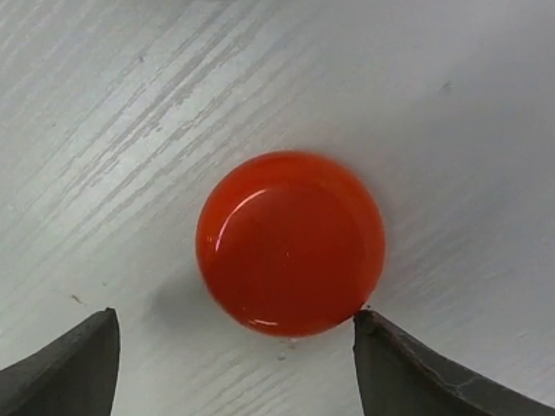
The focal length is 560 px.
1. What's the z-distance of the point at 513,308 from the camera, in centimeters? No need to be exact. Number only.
15
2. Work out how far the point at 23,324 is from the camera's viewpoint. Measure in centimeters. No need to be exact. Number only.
17
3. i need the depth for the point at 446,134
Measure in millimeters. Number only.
148
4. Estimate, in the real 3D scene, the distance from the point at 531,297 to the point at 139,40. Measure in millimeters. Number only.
127
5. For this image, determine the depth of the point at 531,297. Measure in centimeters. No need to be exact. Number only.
15
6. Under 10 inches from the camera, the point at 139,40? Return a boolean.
true
